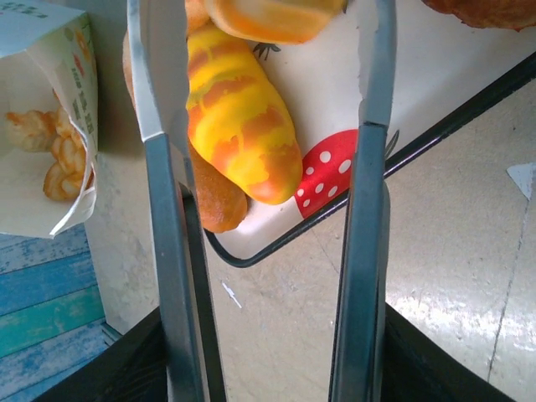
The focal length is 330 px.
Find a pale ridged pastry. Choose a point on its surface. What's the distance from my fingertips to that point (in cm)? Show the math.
Where the fingertips would meet: pixel (273, 310), depth ≈ 9.6 cm
Pale ridged pastry: pixel (33, 129), depth ≈ 42.8 cm
Ahead = object depth − fingertip depth = 42.8 − 9.6 = 33.2 cm
Right of the fingertips ≈ -31.0 cm
Down from the fingertips ≈ -12.4 cm
Straight-line distance = √(ahead² + right² + down²) = √(33.2² + (-31.0)² + (-12.4)²) = 47.1 cm
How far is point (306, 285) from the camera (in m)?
0.225
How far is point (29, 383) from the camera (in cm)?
67.4
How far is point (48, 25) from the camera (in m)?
0.319
